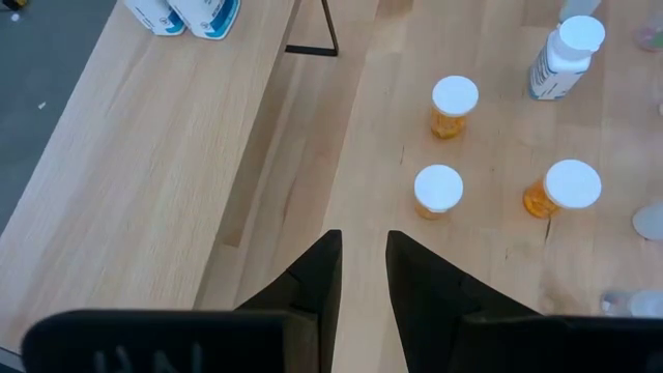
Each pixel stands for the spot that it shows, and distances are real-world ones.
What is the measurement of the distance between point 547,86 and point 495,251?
0.631ft

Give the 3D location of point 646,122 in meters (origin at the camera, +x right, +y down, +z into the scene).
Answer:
(0.344, -0.074, 0.366)

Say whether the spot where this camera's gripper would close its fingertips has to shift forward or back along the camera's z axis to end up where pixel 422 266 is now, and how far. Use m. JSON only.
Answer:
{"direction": "back", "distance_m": 0.032}

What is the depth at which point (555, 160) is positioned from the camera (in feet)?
1.22

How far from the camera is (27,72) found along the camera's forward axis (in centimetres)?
171.0

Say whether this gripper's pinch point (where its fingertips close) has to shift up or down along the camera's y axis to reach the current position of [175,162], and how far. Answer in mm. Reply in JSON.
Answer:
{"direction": "up", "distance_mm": 42}

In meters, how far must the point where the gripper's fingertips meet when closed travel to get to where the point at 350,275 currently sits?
0.27

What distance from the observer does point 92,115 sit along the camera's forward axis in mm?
303

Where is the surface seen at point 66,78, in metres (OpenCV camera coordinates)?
(-1.333, -0.558, 1.654)

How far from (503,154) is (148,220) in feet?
1.21

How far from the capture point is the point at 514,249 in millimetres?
352

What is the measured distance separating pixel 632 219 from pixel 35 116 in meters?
2.20

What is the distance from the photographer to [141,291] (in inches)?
9.71

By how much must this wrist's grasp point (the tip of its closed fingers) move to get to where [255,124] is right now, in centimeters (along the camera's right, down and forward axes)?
(-7.6, -7.3, 16.9)

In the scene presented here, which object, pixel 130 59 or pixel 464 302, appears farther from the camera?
pixel 130 59

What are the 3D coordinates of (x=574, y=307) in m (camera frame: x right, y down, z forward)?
(0.237, 0.116, 0.328)

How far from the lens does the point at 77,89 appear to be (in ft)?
1.03

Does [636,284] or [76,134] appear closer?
[76,134]

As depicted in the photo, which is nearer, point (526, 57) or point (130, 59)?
point (130, 59)

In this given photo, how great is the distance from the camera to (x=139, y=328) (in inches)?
1.36

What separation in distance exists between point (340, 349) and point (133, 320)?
0.35 metres

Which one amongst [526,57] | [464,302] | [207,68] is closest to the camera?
[464,302]

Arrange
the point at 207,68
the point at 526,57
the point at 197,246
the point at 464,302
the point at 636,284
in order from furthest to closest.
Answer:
the point at 526,57 > the point at 636,284 > the point at 207,68 > the point at 197,246 > the point at 464,302

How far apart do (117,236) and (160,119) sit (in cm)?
10.4

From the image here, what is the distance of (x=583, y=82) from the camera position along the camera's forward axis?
391 mm

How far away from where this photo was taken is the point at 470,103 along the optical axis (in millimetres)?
339

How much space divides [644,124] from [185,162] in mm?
475
